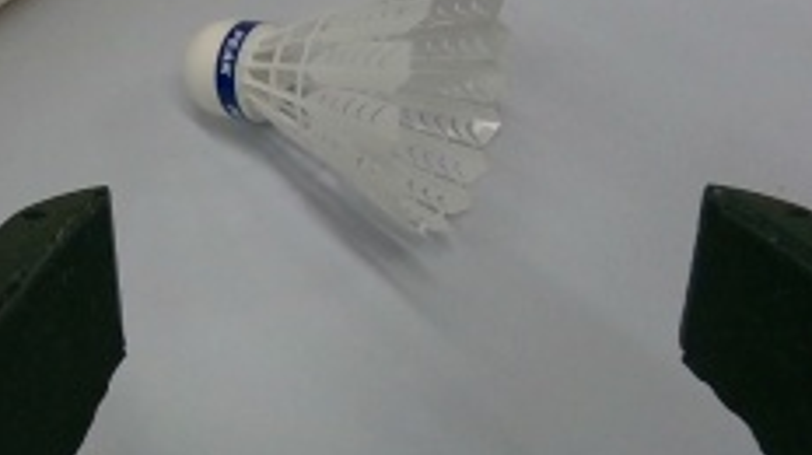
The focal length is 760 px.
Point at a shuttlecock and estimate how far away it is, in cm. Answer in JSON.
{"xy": [372, 78], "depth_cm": 15.6}
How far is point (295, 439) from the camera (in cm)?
17.0
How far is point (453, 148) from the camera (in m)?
0.202
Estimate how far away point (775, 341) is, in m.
0.083
